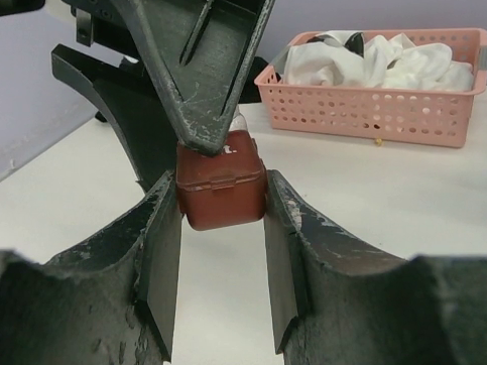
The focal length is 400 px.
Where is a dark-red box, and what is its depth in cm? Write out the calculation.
Location: (222, 178)
Edges: (177, 187), (265, 173)
Span in the image = sqrt((265 - 177)^2 + (187 - 173)^2) = 89 px
Physical span ≈ 2.7 cm
Depth = focal length * physical span / span in the image = 400 * 2.7 / 89 = 12.1 cm
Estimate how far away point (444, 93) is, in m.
0.455
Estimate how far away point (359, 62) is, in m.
0.527
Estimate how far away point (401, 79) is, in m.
0.550
